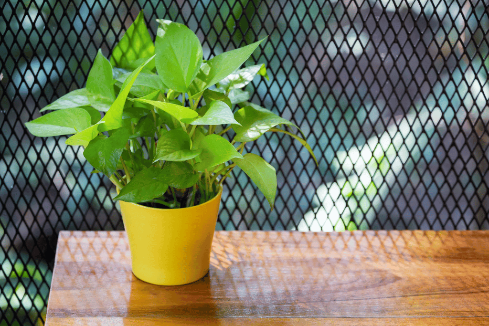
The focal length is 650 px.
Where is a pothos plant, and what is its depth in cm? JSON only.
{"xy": [166, 119], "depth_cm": 84.7}
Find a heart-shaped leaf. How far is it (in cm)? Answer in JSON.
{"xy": [221, 67], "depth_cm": 84.0}
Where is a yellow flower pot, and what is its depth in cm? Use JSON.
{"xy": [170, 241], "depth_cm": 86.3}
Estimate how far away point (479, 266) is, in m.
0.97
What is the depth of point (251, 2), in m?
1.05
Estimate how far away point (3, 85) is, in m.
1.04
